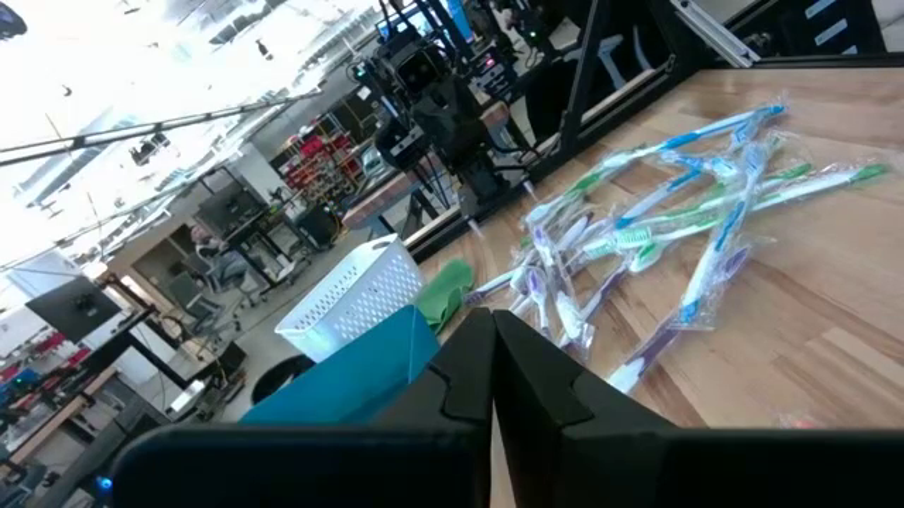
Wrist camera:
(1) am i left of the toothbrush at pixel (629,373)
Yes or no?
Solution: Yes
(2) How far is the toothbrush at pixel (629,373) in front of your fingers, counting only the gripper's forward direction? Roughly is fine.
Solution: 7 in
